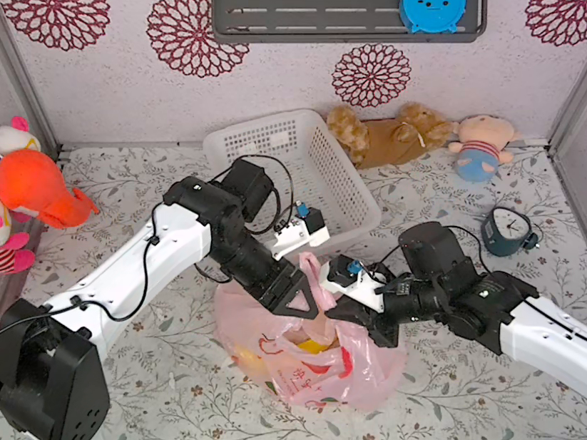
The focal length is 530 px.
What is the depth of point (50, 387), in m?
0.448
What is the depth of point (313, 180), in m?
1.161
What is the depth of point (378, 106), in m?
1.213
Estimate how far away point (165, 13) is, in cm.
102.7
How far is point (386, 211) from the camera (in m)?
1.118
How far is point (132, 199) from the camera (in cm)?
113.6
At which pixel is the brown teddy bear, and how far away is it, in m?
(407, 137), 1.091 m
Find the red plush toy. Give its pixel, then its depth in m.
(36, 182), 0.894 m
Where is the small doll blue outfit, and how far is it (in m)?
(481, 146), 1.142 m
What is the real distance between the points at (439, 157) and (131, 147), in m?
0.713
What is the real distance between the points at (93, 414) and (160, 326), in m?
0.470
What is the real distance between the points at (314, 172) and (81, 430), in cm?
78.1
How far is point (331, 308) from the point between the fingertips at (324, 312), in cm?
2.5
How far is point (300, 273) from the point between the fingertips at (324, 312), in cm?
10.8
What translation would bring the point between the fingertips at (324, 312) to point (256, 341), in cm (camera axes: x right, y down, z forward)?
-10.0, 4.5, 1.2
